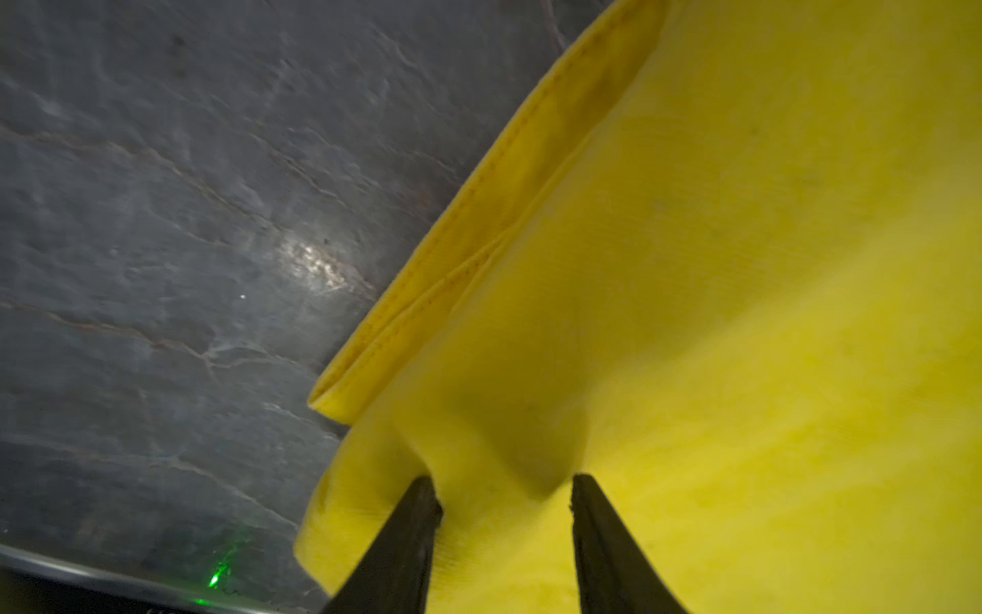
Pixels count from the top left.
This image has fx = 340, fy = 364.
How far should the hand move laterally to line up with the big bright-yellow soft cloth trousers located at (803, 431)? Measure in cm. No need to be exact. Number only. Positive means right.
+9

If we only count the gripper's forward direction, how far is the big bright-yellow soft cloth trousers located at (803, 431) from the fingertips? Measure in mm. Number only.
14

